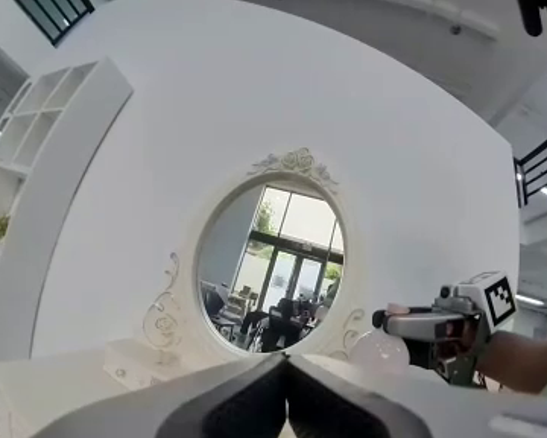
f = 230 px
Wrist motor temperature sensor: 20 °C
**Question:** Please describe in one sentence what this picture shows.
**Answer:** The picture shows an oval mirror in an ornate pale frame against a white wall, reflecting glass doors and windows, with a white shelving unit at the left and a hand with a gripper device at the right.

**Question:** How far from the point at (379,349) is the spot at pixel (406,203)? Use centimetres.
**Answer:** I'd say 57.7 cm.

**Question:** Say whether the point at (379,349) sits closer to the lens than the spot at pixel (406,203) does.
**Answer:** Yes

**Question:** For the log: distance between the spot at pixel (341,133) and the spot at pixel (90,175)? Use centimetres.
**Answer:** About 111.9 cm apart.

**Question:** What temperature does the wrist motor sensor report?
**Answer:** The wrist motor sensor reports a temperature of 20 °C.

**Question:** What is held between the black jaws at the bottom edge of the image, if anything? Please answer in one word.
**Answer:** Nothing

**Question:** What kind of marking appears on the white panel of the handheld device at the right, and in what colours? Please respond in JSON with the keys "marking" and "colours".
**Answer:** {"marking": "square fiducial marker", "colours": ["black", "white"]}

